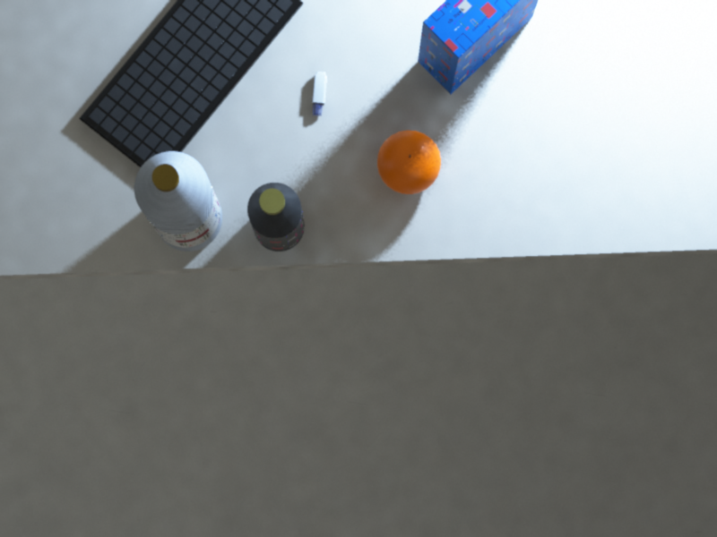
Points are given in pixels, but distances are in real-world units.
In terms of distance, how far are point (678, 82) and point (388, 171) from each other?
1.330ft

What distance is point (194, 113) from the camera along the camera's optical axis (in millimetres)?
2556

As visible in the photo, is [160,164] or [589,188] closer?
[160,164]

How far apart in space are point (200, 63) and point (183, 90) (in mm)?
42

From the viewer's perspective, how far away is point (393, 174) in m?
2.496

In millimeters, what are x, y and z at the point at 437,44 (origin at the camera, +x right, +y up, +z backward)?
(96, 273, -2404)

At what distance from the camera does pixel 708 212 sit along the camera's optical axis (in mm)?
2557

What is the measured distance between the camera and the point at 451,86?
2.532 metres

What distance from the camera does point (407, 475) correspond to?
330.7 centimetres

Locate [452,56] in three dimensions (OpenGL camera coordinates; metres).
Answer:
(0.113, 0.256, -2.394)

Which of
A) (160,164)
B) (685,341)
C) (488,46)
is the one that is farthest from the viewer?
(685,341)

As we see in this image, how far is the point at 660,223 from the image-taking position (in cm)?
255.5

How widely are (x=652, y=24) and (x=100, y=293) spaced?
1172 millimetres

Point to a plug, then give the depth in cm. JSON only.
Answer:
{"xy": [319, 92], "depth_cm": 256.2}

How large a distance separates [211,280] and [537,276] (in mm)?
550

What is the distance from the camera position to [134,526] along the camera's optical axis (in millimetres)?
3296

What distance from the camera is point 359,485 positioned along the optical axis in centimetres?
330.5
